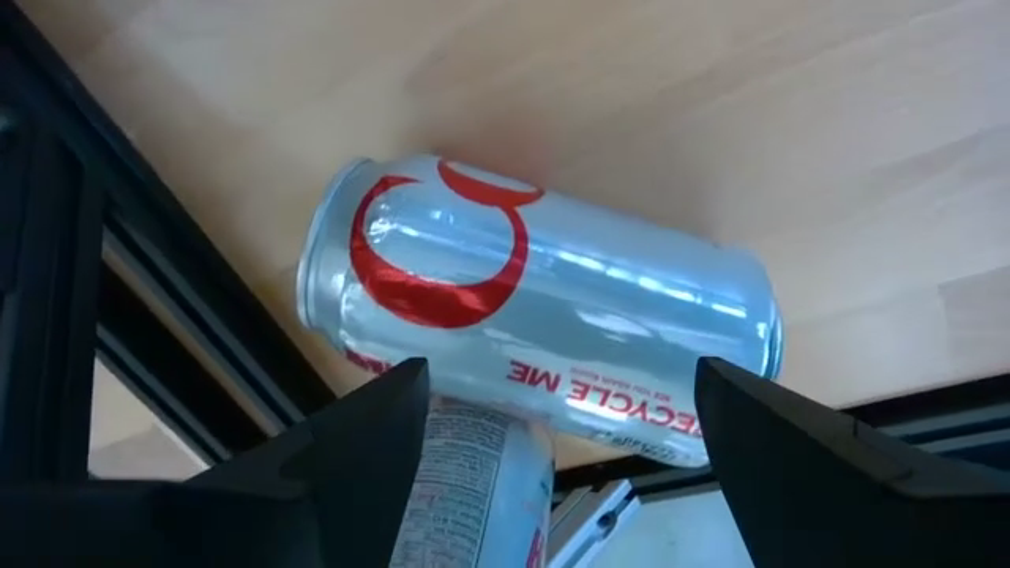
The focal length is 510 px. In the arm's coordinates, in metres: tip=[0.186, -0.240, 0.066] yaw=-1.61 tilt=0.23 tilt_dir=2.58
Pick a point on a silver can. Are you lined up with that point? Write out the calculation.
Silver can: at (537, 317)
Going straight down, the gripper lands at: (561, 313)
Error right in the image ≈ -0.007 m
Error up in the image ≈ -0.001 m
Image right, in the arm's axes = (cos(yaw), sin(yaw)) = (cos(-1.61), sin(-1.61)) = (-0.039, -0.999)
Image up, in the arm's axes = (-sin(yaw), cos(yaw)) = (0.999, -0.039)
Move = error right × image right + error up × image up = -0.007 × (-0.039, -0.999) + (-0.001) × (0.999, -0.039) = (-0.001, 0.007) m
New position = tip + move = (0.186, -0.240) + (-0.001, 0.007) = (0.185, -0.233) m
Distance to move = √((-0.001)² + 0.007²) = 0.007 m
Lined up (within 0.02 m)? 0.007 < 0.02, so yes
